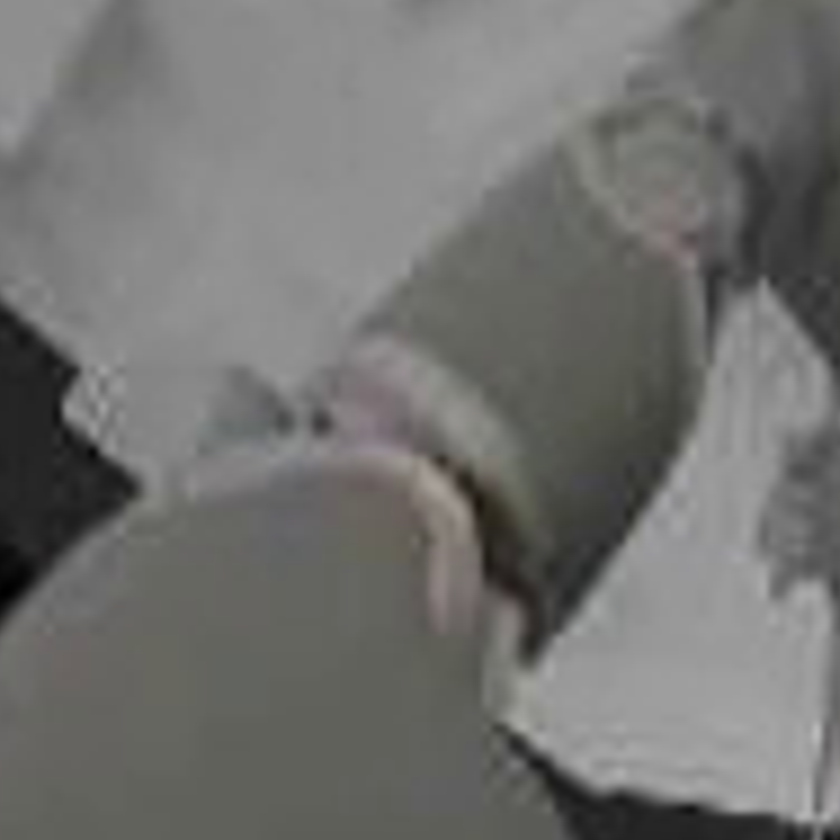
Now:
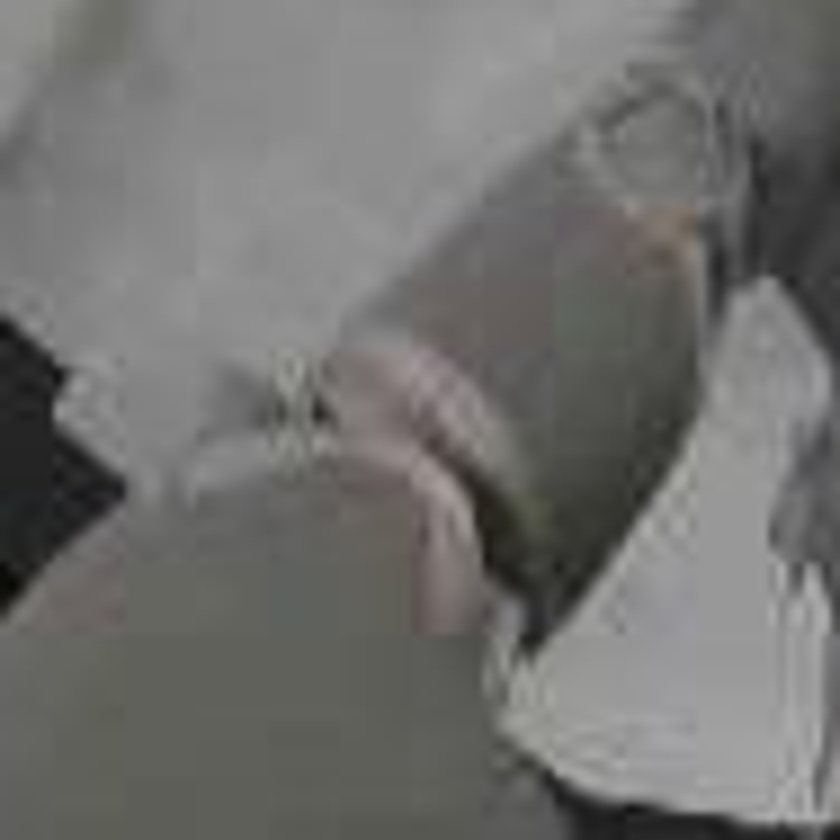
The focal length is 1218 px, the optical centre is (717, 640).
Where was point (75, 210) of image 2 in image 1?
[86, 217]
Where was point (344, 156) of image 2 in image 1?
[349, 172]
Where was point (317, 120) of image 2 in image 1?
[323, 138]
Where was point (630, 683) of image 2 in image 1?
[629, 682]
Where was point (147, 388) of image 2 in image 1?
[154, 389]
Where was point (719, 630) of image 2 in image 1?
[718, 630]
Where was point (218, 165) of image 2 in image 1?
[227, 178]
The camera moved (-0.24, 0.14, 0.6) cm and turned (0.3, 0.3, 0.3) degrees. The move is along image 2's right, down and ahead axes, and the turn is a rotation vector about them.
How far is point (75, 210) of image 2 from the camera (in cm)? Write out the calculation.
Same point in image 1: (86, 217)
Lens distortion: too large to triangulate
Depth ≈ 23.1 cm
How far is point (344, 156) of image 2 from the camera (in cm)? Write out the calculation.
Same point in image 1: (349, 172)
Lens distortion: too large to triangulate
Depth ≈ 17.8 cm
